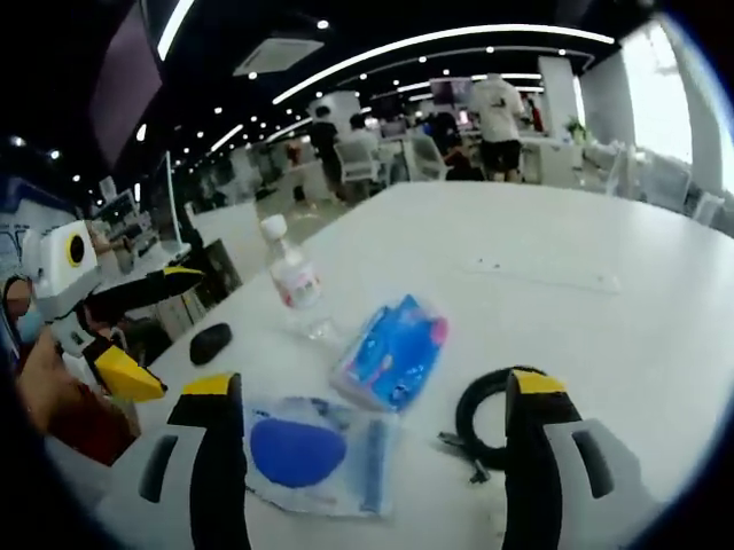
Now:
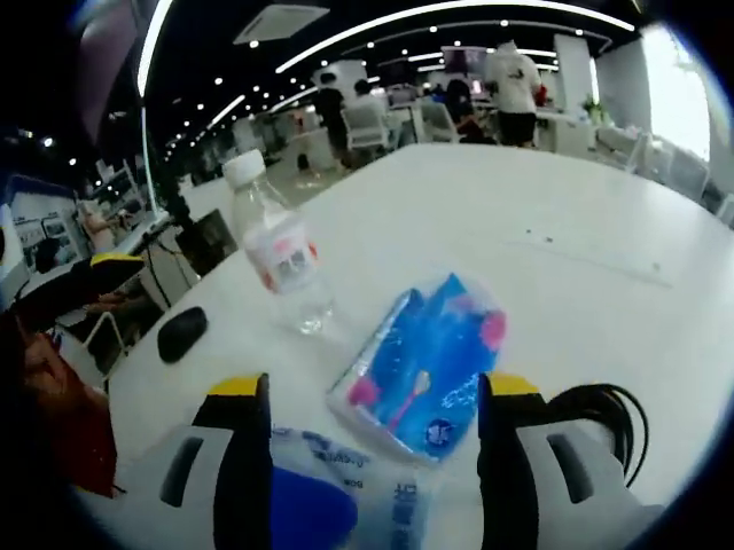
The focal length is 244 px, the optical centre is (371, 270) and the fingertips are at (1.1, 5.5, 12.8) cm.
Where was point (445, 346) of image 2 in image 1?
[403, 341]
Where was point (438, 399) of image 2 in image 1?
[399, 374]
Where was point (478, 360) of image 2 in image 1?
[429, 350]
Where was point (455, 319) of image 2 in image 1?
[411, 324]
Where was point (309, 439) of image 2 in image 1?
[314, 402]
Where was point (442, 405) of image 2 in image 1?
[402, 378]
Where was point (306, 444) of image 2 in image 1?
[313, 405]
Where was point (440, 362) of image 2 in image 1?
[400, 351]
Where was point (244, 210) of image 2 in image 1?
[274, 252]
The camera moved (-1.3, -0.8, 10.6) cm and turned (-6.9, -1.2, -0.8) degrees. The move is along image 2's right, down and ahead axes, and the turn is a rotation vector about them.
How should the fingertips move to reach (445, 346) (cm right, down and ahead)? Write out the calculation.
In image 1: (403, 341)
Lens distortion: too large to triangulate
Depth by eye ≈ 16.3 cm
Right of the camera ≈ 5.3 cm
Down from the camera ≈ 5.5 cm
Offset = (right, down, depth) - fingertips = (5.3, 5.5, 16.3) - (1.1, 5.5, 12.8) = (4.2, 0.0, 3.5) cm
Between the fingers? no
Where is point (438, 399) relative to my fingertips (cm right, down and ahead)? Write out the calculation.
In image 1: (399, 374)
Lens distortion: too large to triangulate
Depth by eye ≈ 14.4 cm
Right of the camera ≈ 4.5 cm
Down from the camera ≈ 8.7 cm
Offset = (right, down, depth) - fingertips = (4.5, 8.7, 14.4) - (1.1, 5.5, 12.8) = (3.4, 3.2, 1.6) cm
Between the fingers? no
